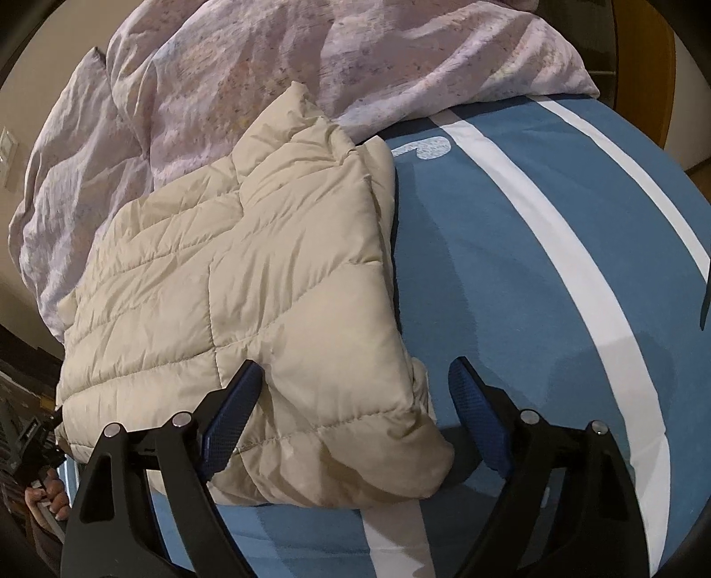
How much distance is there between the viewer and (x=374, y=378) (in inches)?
3.59

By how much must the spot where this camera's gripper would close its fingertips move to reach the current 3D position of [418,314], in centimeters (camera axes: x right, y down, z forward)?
(3.2, -2.3, 0.9)

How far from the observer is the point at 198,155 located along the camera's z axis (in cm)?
24.2

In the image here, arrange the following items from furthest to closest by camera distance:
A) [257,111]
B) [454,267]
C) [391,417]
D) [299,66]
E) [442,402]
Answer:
[257,111] → [299,66] → [454,267] → [442,402] → [391,417]

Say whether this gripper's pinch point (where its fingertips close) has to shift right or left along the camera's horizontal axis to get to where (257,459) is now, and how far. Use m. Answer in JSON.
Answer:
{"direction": "left", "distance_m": 0.043}

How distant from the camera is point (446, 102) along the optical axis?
20.4cm

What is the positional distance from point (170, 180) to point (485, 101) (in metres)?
0.372

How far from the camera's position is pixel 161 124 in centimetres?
21.2

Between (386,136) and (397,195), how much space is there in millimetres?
89

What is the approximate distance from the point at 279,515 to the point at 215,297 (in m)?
0.126

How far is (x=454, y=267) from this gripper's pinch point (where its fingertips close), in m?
0.074

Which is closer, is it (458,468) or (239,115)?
(458,468)

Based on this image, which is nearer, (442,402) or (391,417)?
(391,417)

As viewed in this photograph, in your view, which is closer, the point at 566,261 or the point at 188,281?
the point at 566,261

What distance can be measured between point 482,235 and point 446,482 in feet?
0.435

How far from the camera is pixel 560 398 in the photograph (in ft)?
0.297

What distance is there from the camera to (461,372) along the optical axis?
0.325 feet

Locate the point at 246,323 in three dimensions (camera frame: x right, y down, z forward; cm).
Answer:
(-5.4, 1.7, 12.7)

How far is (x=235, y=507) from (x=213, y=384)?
3.27 inches

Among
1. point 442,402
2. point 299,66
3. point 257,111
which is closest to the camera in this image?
point 442,402

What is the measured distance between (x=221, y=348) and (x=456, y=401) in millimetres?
114

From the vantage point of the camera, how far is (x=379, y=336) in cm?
9.7

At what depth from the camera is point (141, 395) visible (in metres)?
0.118

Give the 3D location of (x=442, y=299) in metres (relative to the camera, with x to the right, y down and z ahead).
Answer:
(0.045, 0.005, 0.137)

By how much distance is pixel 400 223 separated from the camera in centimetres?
17.3

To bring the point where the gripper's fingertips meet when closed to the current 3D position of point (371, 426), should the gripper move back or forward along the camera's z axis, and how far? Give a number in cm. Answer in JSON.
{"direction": "back", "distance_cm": 4.2}

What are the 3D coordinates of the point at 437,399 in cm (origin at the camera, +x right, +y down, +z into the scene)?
(3.7, 5.0, 11.4)
